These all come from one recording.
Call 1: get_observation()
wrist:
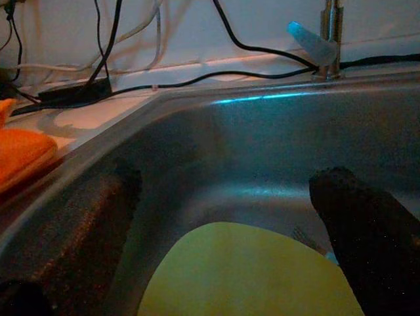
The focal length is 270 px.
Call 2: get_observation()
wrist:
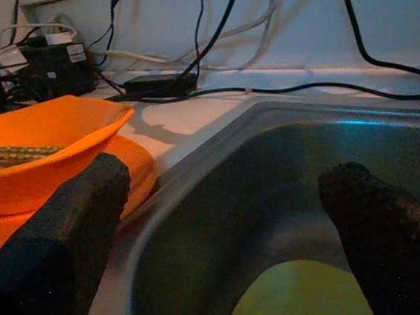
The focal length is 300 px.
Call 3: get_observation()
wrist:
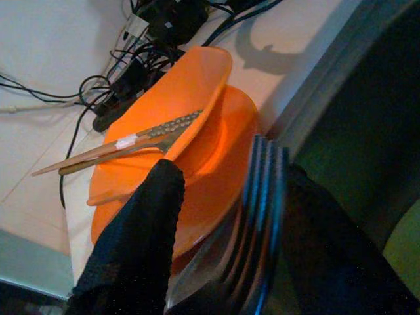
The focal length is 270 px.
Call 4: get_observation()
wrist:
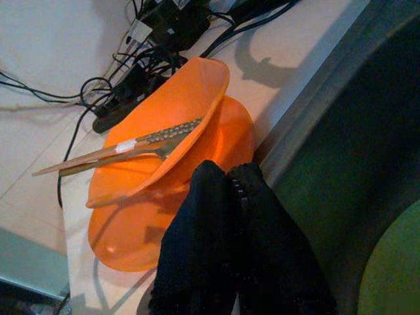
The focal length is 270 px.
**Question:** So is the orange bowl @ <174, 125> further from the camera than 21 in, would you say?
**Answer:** No

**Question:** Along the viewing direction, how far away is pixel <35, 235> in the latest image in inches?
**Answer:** 31.0 in

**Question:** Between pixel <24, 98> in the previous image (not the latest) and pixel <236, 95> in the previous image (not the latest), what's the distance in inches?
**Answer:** 23.3 in

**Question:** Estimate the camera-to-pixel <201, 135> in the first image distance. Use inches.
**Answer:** 15.4 in

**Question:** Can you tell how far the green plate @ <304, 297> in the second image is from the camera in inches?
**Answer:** 12.4 in

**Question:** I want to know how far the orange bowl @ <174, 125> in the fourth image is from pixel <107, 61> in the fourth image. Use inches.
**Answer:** 19.1 in

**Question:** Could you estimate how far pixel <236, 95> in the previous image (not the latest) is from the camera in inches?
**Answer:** 10.8 in

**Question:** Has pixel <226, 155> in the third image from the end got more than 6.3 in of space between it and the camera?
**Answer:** Yes

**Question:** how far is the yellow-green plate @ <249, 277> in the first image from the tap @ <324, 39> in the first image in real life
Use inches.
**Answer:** 11.8 in

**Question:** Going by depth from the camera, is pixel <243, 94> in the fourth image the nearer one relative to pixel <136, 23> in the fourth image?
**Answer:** Yes

